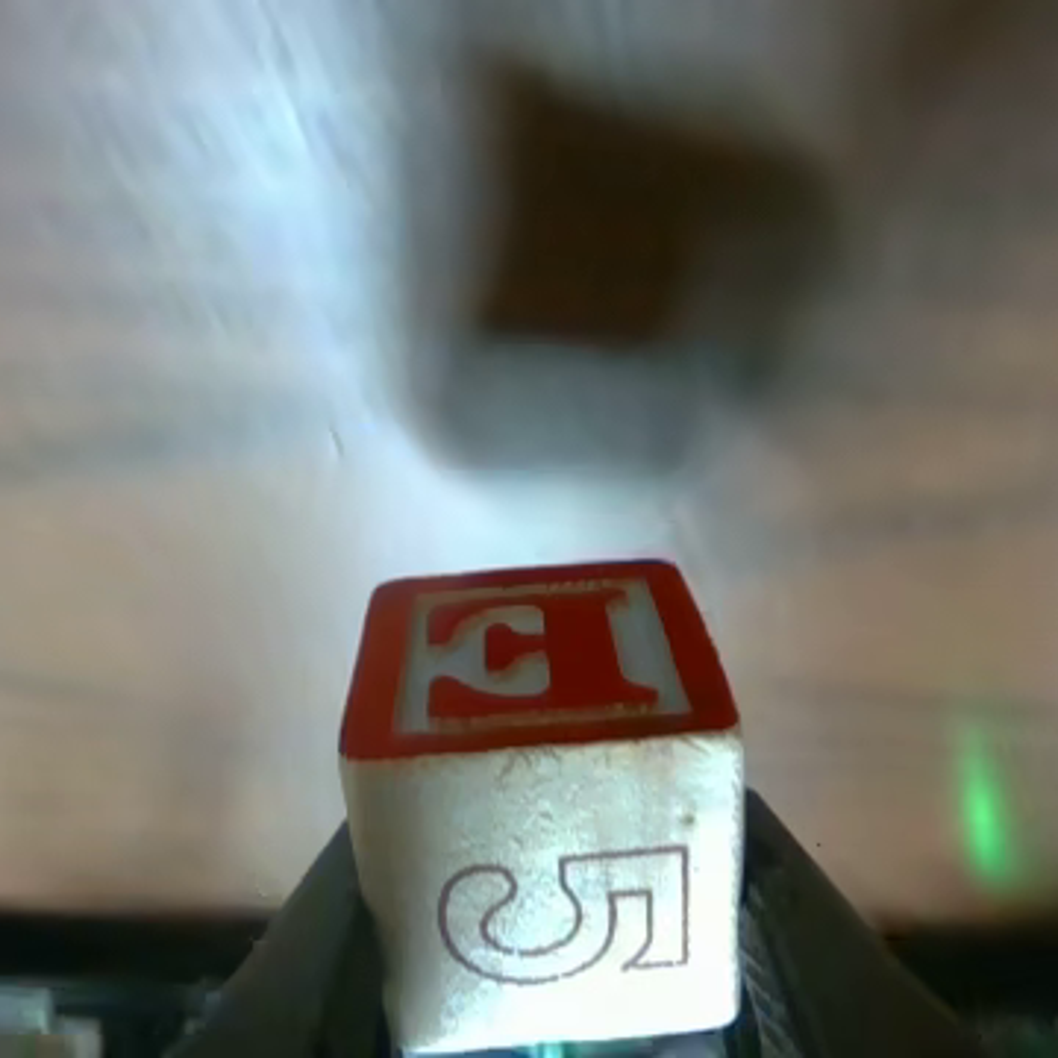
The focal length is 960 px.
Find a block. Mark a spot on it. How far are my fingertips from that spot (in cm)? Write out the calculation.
Where the fingertips would meet: at (524, 874), depth ≈ 9.5 cm
Block: at (539, 736), depth ≈ 7.0 cm
Forward = object depth - fingertip depth = 7.0 - 9.5 = -2.5 cm
Right of the fingertips ≈ 0.1 cm
Down from the fingertips ≈ -1.9 cm
Straight-line distance = √(forward² + right² + down²) = √((-2.5)² + 0.1² + (-1.9)²) = 3.1 cm
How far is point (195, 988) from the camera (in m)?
0.277
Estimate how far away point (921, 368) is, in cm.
9.5
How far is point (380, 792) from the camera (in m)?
0.070
